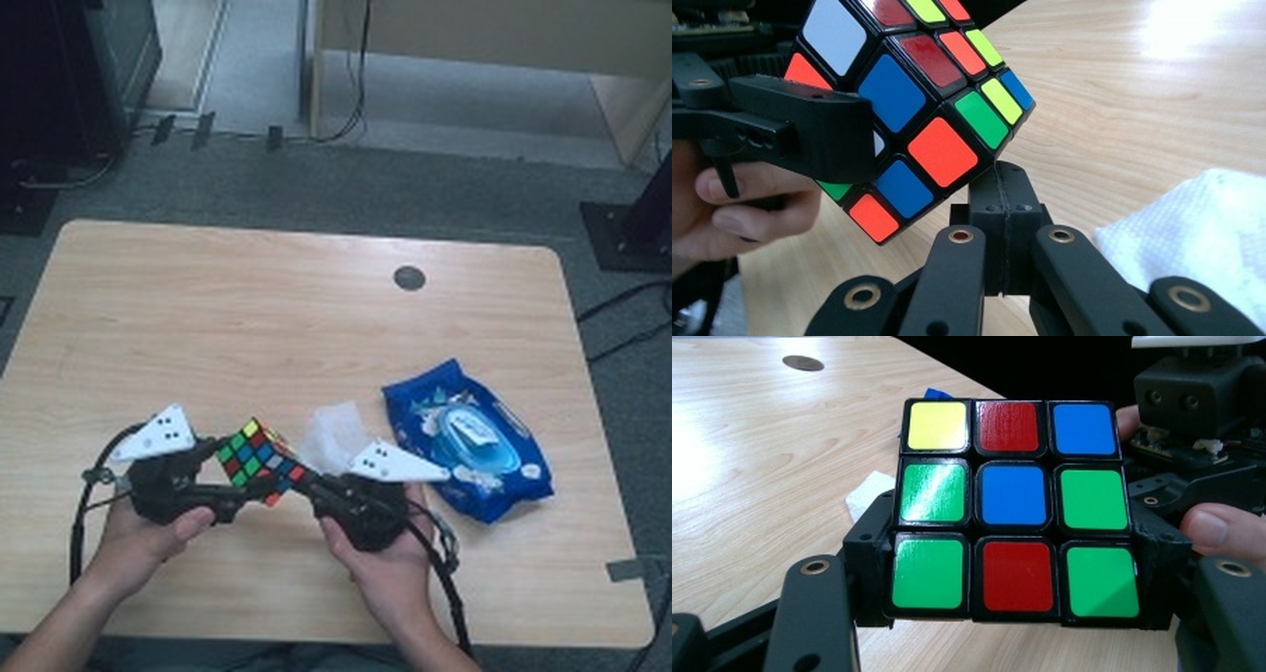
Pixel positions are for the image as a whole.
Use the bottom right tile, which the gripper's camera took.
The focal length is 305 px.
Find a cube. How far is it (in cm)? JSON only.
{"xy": [1011, 507], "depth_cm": 7.9}
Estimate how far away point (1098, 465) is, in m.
0.082
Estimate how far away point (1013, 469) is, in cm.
8.2
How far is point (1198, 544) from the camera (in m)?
0.120
